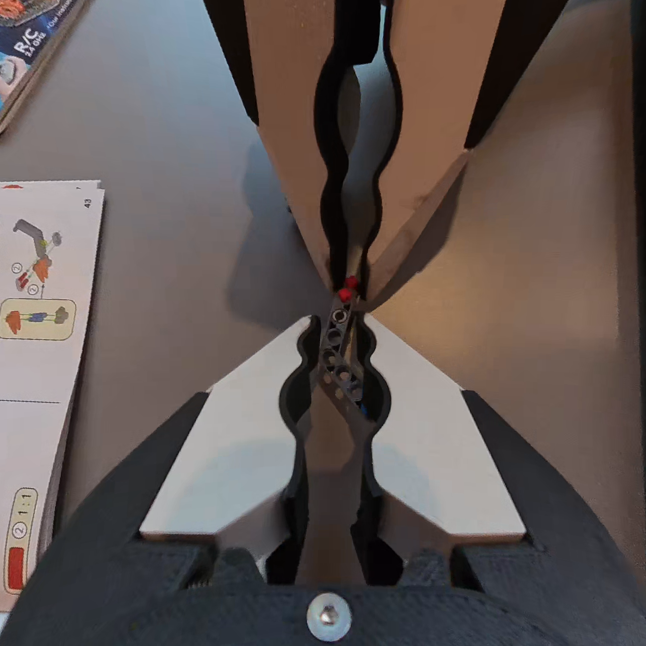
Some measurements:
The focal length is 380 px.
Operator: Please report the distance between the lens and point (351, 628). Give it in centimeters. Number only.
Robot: 4.6
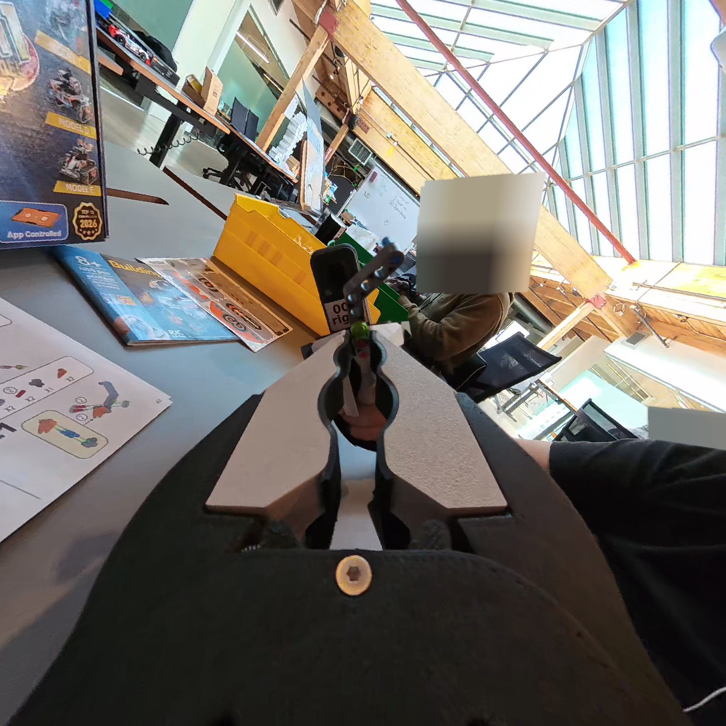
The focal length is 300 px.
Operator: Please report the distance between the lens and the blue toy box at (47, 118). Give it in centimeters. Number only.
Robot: 20.9
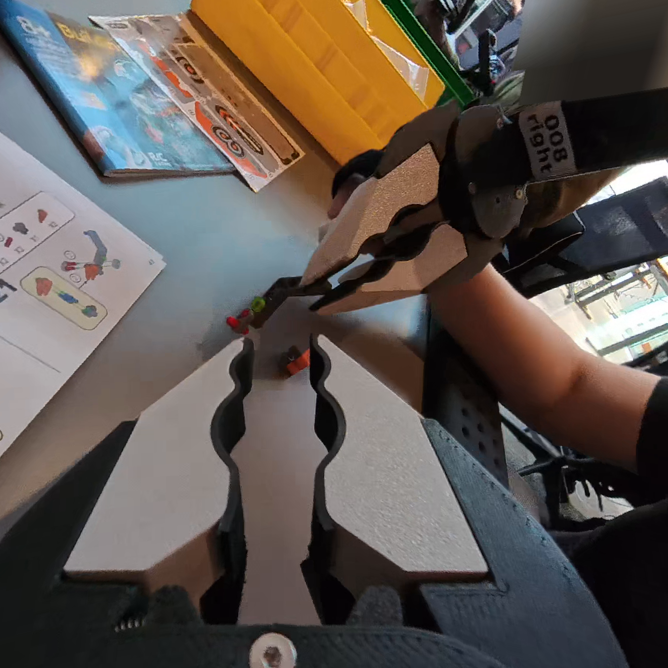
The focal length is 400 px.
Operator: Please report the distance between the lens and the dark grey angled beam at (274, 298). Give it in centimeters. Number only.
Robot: 21.2
